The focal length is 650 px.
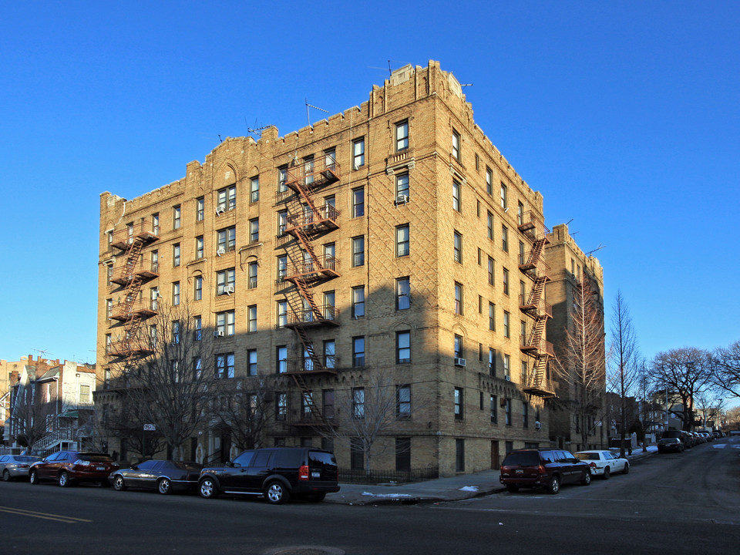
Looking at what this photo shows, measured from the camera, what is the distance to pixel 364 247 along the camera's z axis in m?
36.4

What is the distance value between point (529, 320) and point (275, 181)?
20389 mm

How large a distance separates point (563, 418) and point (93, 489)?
114 ft

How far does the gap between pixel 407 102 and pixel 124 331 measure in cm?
2782

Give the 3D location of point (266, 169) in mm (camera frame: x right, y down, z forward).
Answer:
(-6734, -6984, 42094)

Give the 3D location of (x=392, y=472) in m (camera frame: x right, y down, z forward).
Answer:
(1.14, 9.78, 32.44)

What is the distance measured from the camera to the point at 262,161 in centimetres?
4250

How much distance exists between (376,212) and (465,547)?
26.5 metres

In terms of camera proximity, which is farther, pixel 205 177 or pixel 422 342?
pixel 205 177

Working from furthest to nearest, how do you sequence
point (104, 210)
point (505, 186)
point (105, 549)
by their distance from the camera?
point (104, 210), point (505, 186), point (105, 549)

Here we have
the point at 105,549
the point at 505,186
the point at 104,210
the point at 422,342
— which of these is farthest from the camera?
the point at 104,210

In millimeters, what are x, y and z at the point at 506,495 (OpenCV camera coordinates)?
(5114, 8185, 24359)

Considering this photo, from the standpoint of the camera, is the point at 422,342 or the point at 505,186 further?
the point at 505,186

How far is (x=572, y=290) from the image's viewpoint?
53.5 m

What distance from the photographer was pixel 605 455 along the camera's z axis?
30984mm

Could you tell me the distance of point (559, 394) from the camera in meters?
49.5

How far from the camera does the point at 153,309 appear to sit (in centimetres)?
4734

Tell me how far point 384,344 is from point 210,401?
11.9m

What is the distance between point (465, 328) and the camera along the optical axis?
118ft

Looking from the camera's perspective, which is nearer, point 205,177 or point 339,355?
point 339,355

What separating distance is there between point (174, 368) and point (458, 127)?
21.1 meters

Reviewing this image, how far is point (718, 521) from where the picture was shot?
14688 mm

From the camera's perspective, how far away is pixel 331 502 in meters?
21.1
